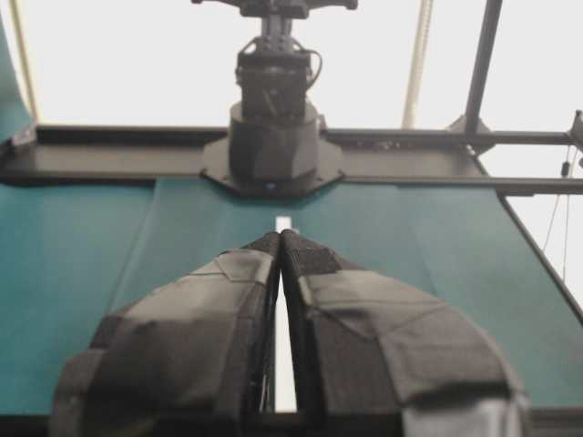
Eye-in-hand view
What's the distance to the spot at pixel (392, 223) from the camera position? About 64.5 cm.
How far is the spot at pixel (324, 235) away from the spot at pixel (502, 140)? Best guess: 38.9 cm.
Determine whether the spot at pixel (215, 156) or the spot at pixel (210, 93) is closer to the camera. the spot at pixel (215, 156)
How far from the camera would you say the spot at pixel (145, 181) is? About 73.2 cm.
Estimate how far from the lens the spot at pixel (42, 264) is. Approximately 58.0 cm.
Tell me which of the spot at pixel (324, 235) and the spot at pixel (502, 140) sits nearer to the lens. Looks like the spot at pixel (324, 235).
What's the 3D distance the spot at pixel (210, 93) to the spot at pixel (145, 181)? I get 52.5 cm.
